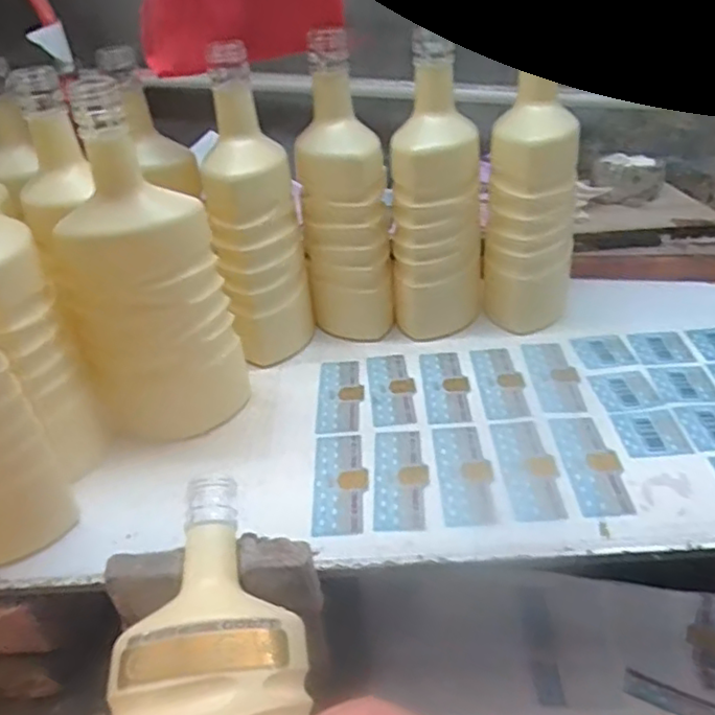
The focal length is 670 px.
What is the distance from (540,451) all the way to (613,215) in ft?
1.370

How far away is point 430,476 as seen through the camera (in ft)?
1.527

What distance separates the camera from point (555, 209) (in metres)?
0.553

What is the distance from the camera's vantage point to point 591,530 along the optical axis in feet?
1.348

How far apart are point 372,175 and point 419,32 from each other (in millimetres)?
111

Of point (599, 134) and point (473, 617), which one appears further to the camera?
point (599, 134)

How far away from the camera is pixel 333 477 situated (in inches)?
18.73

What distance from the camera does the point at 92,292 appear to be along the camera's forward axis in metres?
0.473

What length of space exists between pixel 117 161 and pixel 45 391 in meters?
0.162

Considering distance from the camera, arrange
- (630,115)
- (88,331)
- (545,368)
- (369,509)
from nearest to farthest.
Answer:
(369,509) < (88,331) < (545,368) < (630,115)

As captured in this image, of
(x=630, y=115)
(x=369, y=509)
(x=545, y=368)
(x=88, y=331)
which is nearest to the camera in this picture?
(x=369, y=509)

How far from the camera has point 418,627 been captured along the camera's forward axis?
0.471 metres

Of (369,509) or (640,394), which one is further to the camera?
(640,394)

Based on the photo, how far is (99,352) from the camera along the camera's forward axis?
0.502m

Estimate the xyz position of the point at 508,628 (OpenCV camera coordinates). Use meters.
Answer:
(0.107, 0.191, 0.470)

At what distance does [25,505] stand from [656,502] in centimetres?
43.7

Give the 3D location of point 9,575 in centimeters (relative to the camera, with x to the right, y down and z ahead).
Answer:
(-22.3, 14.0, 42.8)

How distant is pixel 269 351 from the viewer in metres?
0.604

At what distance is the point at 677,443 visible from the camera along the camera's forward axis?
0.467 m

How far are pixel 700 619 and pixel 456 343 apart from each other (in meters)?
0.285

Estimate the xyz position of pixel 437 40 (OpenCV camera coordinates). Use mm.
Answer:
(61, -244, 511)

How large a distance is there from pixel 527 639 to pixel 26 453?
1.173 feet

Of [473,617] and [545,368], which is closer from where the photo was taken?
[473,617]
